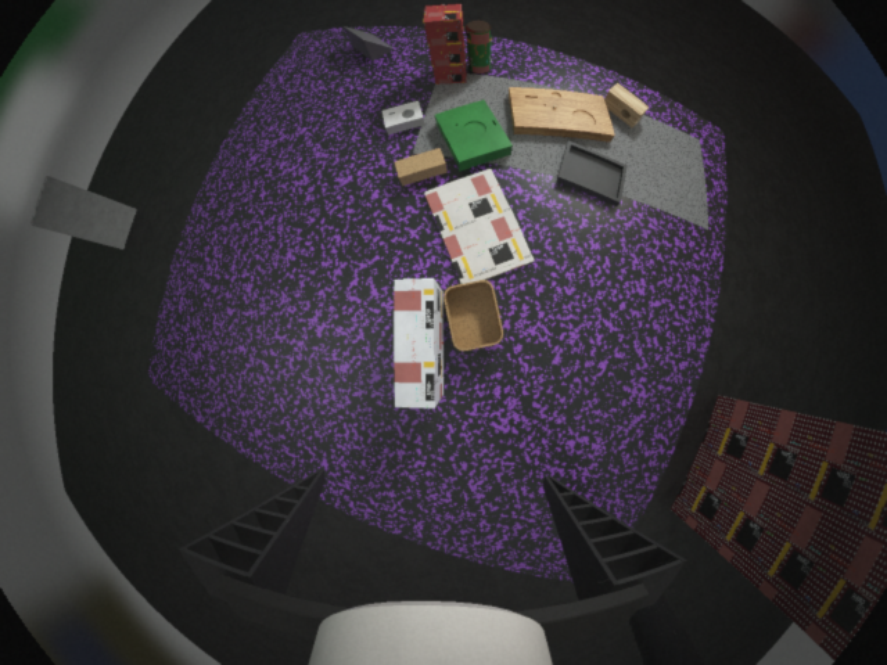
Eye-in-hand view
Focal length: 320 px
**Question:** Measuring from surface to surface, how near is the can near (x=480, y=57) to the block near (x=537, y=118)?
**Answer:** 8.8 cm

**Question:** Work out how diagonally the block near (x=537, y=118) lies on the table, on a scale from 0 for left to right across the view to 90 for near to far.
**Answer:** 0 deg

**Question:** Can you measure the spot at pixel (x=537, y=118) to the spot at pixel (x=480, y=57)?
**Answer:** 19.8 cm

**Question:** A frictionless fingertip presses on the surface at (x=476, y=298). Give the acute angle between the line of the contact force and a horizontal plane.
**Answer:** 90 deg

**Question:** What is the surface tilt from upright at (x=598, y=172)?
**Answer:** 90 deg

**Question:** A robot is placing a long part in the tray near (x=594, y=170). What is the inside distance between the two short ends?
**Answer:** 11.6 cm

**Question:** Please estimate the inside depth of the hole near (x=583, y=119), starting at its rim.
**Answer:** 0.4 cm

